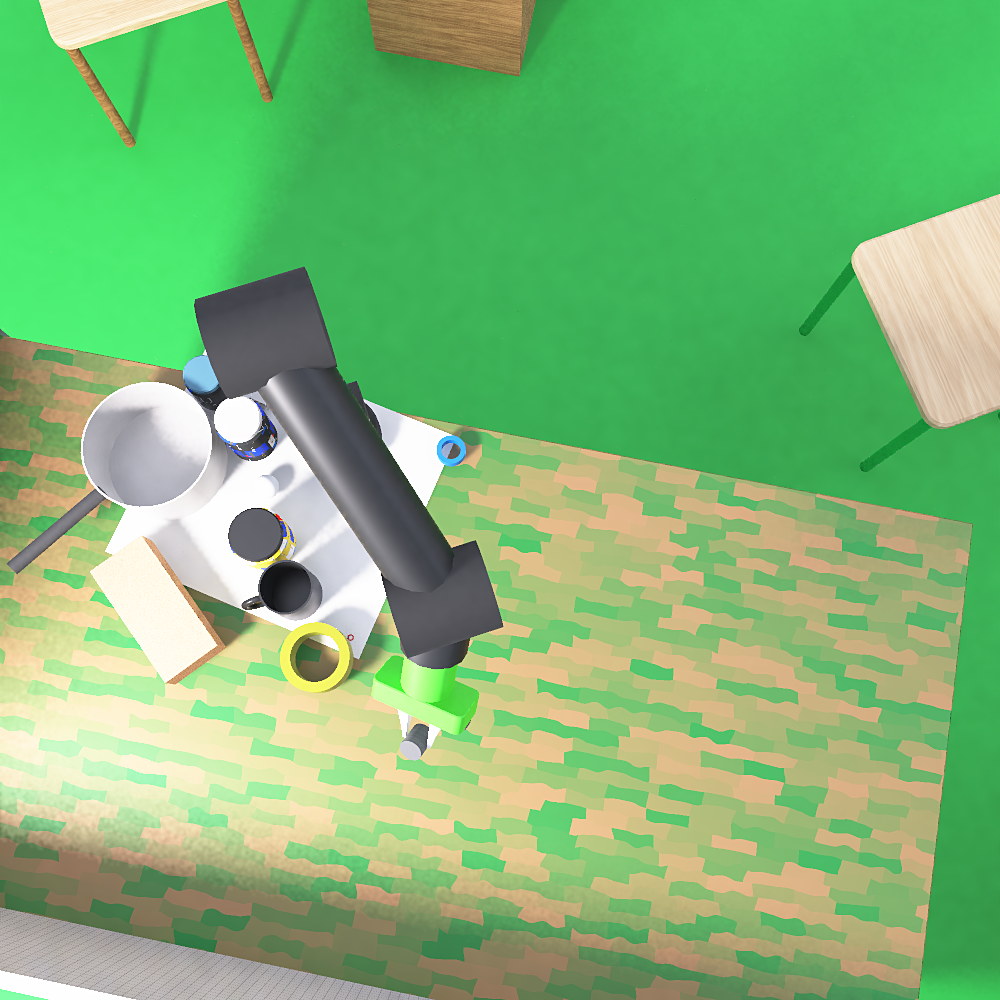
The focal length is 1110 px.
### Measure the width of the jar near <261, 538> from the image. [feet] Number only.
0.3

### Quick one: is the roll of tape near <297, 641> under 0.3 ft wide?
No

### I'm about to grab the mug. How wide is it? [feet] Number only.
0.3

### What distance separates the roll of tape near <297, 641> from the camera? [feet] Number only.
5.6

